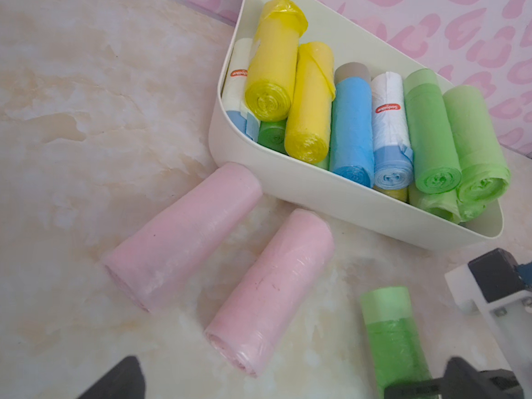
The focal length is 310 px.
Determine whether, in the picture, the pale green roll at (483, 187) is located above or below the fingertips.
Above

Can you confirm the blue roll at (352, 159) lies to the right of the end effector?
Yep

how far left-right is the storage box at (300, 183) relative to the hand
0.8 cm right

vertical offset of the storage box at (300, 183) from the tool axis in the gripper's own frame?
3.0 cm down

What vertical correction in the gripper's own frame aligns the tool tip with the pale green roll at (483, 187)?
5.0 cm down

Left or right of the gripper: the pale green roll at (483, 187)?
Right

